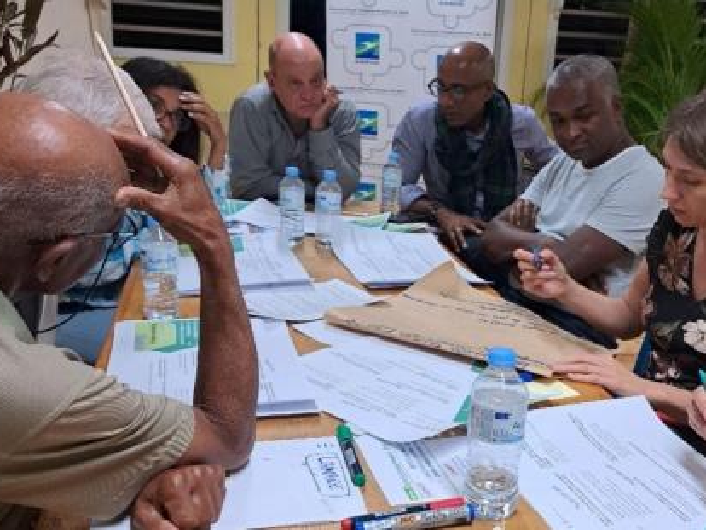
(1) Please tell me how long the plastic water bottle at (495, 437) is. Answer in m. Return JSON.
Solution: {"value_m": 0.2}
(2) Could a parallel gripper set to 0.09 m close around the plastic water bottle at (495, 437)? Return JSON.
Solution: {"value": true}
